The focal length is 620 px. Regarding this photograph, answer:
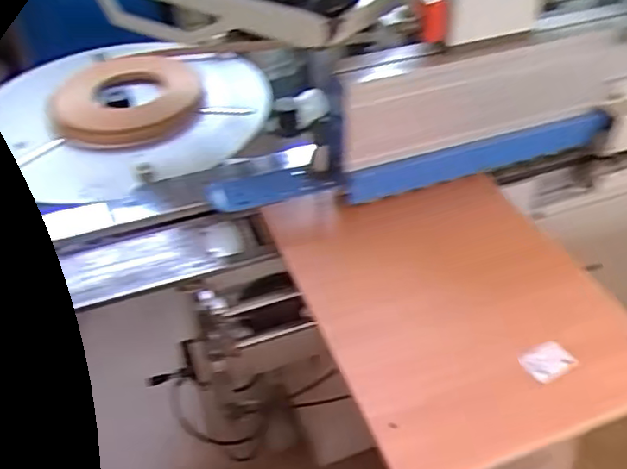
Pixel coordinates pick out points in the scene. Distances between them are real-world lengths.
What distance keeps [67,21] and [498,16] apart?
94.4 centimetres

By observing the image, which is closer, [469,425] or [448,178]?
[469,425]

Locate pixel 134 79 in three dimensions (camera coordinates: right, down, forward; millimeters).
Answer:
(-393, -340, 1358)

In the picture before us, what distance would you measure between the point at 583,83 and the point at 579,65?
0.128 feet

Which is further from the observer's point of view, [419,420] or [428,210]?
[428,210]

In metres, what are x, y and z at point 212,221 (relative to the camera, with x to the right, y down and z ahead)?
(-0.165, -0.022, 1.006)

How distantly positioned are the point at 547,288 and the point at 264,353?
523 mm

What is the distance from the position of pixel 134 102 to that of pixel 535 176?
0.812m

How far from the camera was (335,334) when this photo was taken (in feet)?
2.647

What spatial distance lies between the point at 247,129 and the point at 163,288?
46.1 cm

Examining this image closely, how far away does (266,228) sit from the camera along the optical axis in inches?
38.88

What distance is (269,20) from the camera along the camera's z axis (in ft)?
2.915

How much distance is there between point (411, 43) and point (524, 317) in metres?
0.441

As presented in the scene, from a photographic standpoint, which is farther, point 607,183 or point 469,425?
point 607,183

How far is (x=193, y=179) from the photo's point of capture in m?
1.066

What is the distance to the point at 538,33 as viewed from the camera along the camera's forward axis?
0.967 m

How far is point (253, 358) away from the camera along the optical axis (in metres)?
1.139

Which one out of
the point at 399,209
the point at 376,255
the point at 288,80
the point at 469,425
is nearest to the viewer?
the point at 469,425

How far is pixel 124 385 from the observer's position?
1.454 metres

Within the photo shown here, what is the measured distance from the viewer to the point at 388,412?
73.3cm

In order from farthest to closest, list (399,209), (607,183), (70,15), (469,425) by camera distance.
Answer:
(70,15)
(607,183)
(399,209)
(469,425)

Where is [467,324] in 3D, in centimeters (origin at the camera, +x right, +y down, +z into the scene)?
(20.3, 11.9, 81.5)

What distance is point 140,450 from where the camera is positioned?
1399 millimetres
